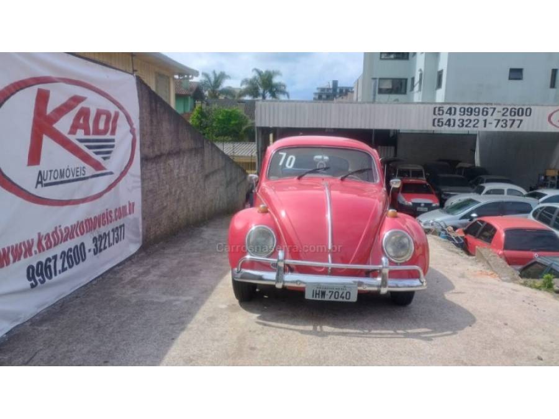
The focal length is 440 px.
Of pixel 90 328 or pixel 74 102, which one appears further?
pixel 74 102

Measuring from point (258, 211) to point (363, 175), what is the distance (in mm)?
1848

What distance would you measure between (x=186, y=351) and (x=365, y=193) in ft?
9.17

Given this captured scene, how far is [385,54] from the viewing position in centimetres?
3366

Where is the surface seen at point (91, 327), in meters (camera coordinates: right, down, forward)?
(-1.75, 1.10, 4.07)

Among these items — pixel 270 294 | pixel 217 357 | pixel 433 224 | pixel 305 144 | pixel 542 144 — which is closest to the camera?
pixel 217 357

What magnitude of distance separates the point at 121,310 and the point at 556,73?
31871 mm

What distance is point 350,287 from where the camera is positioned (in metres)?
4.13

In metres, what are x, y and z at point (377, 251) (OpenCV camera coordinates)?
(1.01, 0.43, 4.50)

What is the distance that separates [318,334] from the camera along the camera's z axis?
410 centimetres

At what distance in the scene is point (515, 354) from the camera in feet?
12.7

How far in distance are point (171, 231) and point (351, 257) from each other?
16.7 ft

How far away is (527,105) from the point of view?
693 inches

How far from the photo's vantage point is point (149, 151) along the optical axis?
7.41 m

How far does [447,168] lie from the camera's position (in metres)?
24.3

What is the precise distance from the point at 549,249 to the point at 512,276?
65.2 inches

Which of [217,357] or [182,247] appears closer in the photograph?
[217,357]

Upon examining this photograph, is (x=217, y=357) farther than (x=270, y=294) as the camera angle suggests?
No

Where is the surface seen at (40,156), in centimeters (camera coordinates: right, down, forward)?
(-238, -53, 433)

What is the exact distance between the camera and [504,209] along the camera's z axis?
39.6ft

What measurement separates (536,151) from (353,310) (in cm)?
2178

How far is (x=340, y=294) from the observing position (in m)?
4.14

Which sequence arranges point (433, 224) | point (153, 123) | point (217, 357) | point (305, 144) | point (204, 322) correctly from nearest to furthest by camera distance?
1. point (217, 357)
2. point (204, 322)
3. point (305, 144)
4. point (153, 123)
5. point (433, 224)
